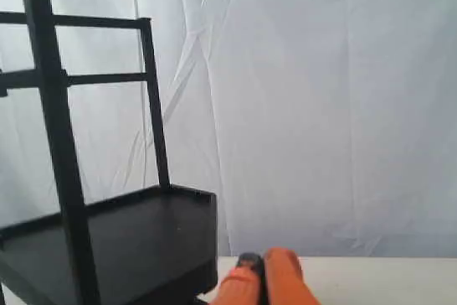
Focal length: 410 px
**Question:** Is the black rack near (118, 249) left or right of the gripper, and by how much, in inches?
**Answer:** Roughly 4.9 in to the left.

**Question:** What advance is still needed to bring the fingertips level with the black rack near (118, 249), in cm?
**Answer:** About 21.4 cm, forward only.

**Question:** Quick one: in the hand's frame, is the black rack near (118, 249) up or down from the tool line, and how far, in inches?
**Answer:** Move 4.5 in down.

